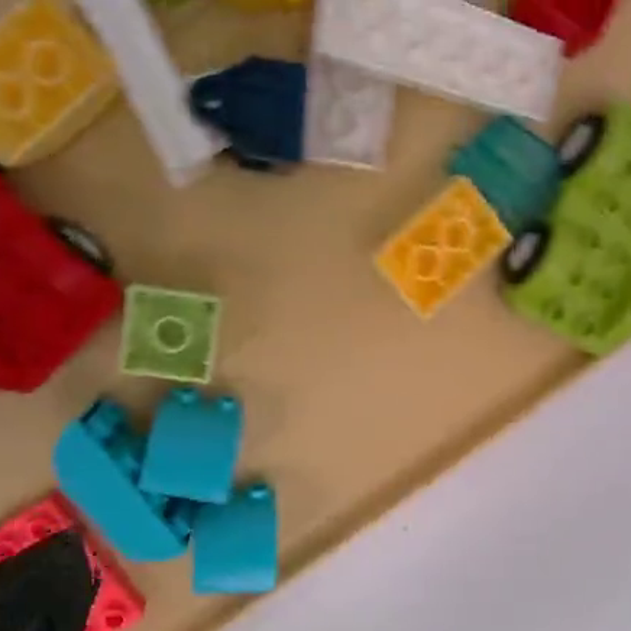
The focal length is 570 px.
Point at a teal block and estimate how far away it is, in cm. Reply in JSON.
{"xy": [504, 172], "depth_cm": 22.4}
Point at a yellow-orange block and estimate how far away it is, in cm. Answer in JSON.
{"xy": [442, 246], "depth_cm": 21.8}
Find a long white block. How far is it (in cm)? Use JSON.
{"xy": [442, 49], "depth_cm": 20.4}
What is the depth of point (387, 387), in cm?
24.8
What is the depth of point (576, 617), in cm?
29.4
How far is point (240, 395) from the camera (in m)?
0.237
